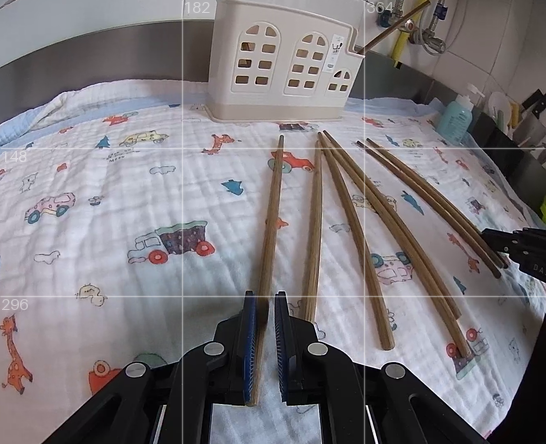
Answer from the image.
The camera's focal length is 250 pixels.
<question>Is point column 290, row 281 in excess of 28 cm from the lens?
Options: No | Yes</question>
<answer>No</answer>
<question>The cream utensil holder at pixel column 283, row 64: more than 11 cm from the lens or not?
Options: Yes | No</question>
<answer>Yes</answer>
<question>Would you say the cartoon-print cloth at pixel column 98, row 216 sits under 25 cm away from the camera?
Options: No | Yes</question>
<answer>Yes</answer>
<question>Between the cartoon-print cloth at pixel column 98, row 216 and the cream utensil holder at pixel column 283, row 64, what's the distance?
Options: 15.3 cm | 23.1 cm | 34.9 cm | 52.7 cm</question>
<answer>23.1 cm</answer>
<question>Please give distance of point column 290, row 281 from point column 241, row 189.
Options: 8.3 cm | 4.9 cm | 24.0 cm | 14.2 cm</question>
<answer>8.3 cm</answer>
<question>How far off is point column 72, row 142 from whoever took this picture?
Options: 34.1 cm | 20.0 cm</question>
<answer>20.0 cm</answer>
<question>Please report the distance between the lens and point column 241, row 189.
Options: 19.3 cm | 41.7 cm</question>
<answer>19.3 cm</answer>
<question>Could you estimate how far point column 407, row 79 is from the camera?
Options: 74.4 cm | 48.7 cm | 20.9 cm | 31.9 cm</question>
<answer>48.7 cm</answer>
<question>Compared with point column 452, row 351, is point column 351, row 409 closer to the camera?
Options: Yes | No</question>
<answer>Yes</answer>
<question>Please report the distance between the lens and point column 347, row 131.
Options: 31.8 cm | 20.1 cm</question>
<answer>31.8 cm</answer>
